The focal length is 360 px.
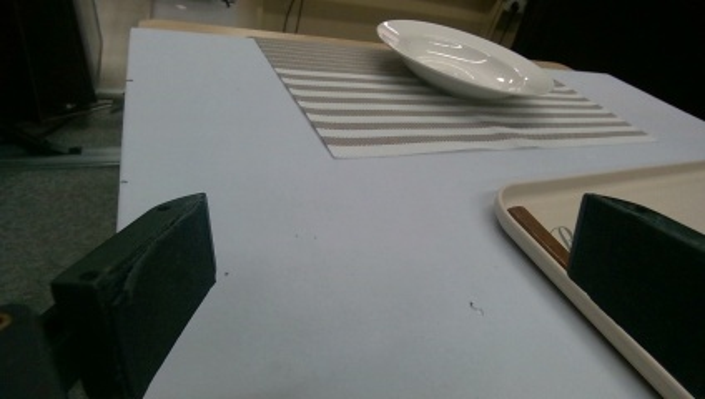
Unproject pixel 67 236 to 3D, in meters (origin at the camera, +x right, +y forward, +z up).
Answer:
(-0.740, 0.927, -0.096)

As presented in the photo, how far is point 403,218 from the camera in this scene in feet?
0.715

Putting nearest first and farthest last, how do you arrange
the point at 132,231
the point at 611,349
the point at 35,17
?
the point at 132,231 → the point at 611,349 → the point at 35,17

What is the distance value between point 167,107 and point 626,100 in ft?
2.160

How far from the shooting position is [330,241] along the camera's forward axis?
0.190 m

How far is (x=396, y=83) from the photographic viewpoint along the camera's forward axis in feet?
1.269

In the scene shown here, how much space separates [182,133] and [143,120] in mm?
28

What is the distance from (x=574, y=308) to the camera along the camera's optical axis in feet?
0.626

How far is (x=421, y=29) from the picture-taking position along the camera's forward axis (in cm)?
47.9

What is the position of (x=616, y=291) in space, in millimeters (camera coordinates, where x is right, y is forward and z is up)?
(59, 80, -21)

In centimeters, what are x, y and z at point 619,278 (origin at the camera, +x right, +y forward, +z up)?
(5.9, 7.9, -1.7)

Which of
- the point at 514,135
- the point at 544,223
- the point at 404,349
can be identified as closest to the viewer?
the point at 404,349

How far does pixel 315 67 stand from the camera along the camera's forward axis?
1.215 feet

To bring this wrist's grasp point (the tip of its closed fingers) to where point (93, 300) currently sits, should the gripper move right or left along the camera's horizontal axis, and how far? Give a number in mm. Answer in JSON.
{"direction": "left", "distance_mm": 48}

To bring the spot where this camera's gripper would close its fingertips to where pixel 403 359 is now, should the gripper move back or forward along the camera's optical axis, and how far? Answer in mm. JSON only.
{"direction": "forward", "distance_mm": 37}

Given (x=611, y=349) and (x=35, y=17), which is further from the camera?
(x=35, y=17)

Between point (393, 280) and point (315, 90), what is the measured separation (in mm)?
210

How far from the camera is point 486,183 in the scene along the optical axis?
272mm

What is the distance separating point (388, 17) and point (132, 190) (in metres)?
1.695

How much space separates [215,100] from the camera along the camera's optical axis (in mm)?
275

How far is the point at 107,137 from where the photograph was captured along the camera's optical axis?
127.1 centimetres

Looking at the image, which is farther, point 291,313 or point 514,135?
point 514,135

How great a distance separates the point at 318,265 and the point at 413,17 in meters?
1.774

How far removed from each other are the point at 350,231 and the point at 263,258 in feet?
0.164

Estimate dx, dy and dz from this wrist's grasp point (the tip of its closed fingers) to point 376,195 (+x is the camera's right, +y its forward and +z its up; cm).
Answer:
(0.5, 11.8, 0.5)

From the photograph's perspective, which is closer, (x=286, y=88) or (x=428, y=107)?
(x=286, y=88)

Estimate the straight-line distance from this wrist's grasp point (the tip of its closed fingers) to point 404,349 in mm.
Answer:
74
